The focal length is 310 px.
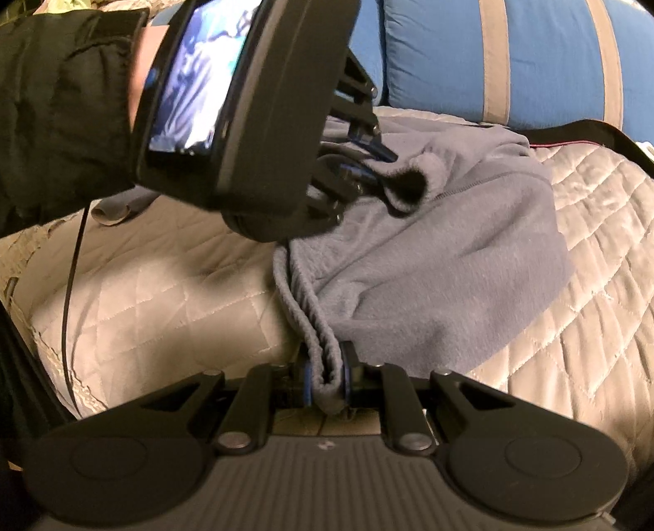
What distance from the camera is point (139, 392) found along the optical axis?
16.0 cm

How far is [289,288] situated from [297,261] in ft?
0.060

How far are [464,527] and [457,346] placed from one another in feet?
0.355

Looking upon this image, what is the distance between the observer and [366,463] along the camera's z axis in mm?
50

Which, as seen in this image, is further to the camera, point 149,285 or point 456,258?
point 149,285

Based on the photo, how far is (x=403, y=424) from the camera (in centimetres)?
6.1

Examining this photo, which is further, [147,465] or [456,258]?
[456,258]

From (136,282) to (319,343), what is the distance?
0.633ft

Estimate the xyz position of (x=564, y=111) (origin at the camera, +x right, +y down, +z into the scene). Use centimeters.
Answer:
(37.7, -25.1, 33.7)

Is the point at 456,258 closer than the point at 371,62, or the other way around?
the point at 456,258

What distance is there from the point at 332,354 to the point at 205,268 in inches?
5.87

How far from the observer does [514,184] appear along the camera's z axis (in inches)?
7.93

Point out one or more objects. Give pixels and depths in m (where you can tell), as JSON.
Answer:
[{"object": "cable", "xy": [68, 295]}, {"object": "quilted beige bedspread", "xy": [139, 312], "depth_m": 0.205}, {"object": "grey-blue fleece garment", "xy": [430, 262], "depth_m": 0.177}, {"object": "dark sleeve", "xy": [56, 113]}]

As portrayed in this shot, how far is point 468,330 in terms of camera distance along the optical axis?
0.449ft

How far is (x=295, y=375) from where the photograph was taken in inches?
3.87

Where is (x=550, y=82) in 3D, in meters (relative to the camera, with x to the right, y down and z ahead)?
(0.352, -0.294, 0.326)

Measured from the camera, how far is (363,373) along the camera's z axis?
100 millimetres

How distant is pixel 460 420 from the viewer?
0.203 feet
